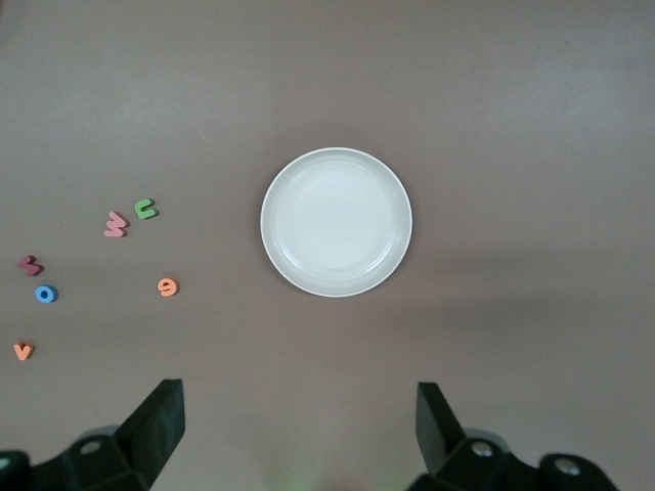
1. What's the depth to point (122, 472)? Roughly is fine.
about 4 in
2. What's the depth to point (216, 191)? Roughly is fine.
about 21 in
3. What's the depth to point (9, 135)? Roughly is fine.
about 20 in
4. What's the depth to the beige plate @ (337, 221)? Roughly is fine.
about 21 in
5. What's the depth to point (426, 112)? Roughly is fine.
about 20 in
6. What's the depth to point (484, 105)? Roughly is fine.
about 20 in
